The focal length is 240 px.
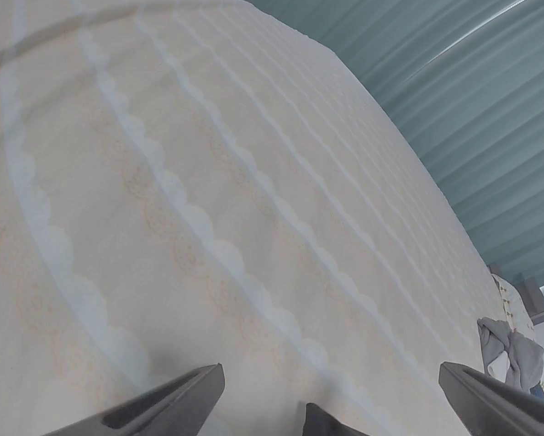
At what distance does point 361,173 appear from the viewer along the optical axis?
0.35 metres

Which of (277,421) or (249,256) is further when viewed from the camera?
(249,256)

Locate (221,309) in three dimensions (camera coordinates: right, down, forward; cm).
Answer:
(-2.9, 4.9, 12.6)

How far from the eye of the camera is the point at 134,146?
14.9 centimetres

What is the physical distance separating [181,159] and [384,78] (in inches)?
57.44

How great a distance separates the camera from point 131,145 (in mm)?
148

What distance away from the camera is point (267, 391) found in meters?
0.11

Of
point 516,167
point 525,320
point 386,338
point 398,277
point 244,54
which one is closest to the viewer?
point 386,338

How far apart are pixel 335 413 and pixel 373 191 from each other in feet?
1.00

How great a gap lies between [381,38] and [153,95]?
1501 millimetres

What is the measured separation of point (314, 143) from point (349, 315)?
21.9cm

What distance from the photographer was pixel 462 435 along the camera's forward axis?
15.5cm

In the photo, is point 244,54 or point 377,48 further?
point 377,48

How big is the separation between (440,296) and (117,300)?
0.41 meters

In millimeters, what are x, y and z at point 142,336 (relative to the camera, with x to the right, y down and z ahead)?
(-62, 51, 97)

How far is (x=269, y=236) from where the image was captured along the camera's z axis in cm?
17.6

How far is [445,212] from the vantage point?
702 millimetres

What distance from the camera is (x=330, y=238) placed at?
0.22m

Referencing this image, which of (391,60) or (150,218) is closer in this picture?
(150,218)

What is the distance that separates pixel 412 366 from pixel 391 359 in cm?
4.0

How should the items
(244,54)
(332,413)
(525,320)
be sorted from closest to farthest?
(332,413), (244,54), (525,320)

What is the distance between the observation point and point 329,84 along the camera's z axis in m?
0.54

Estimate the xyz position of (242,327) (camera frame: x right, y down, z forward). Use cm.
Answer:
(-1.9, 6.1, 12.6)
